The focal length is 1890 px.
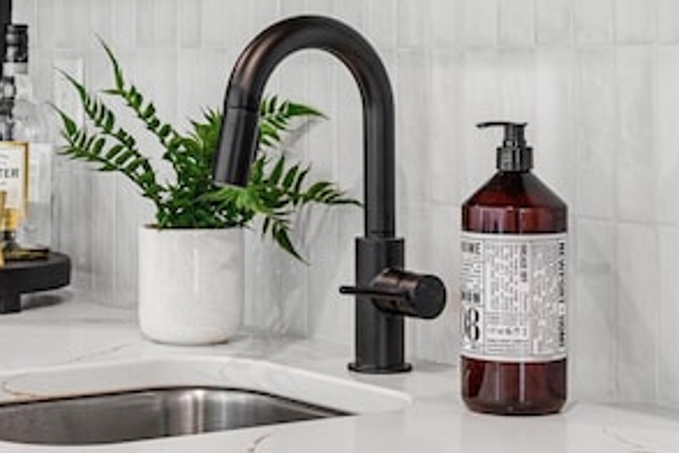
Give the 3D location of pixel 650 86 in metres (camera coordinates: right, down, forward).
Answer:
(0.28, -0.13, 1.71)

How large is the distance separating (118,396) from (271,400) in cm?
16

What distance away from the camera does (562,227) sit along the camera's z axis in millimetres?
1645

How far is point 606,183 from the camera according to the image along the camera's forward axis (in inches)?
69.3

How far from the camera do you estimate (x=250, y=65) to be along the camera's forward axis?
5.80ft

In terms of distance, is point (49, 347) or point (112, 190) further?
point (112, 190)

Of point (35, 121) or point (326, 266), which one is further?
point (35, 121)

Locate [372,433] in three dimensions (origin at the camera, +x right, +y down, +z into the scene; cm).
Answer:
(3, 17, 157)

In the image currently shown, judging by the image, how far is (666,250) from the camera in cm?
171

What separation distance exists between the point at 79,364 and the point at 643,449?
2.18 feet

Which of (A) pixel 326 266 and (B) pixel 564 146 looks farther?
(A) pixel 326 266

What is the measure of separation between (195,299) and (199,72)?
0.39 metres

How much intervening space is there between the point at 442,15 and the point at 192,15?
1.62ft

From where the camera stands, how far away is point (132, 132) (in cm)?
245

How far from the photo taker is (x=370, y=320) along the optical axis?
73.8 inches

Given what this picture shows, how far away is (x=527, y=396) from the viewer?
5.38ft

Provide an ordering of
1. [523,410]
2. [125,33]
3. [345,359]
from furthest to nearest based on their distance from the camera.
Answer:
1. [125,33]
2. [345,359]
3. [523,410]

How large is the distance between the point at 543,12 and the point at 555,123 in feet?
0.35

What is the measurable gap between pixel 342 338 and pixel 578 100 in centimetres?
45

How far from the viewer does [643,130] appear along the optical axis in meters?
1.72

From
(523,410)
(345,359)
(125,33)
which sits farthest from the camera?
(125,33)

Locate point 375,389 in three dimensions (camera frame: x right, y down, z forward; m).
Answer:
(0.03, 0.15, 1.80)

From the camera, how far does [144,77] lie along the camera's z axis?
95.5 inches
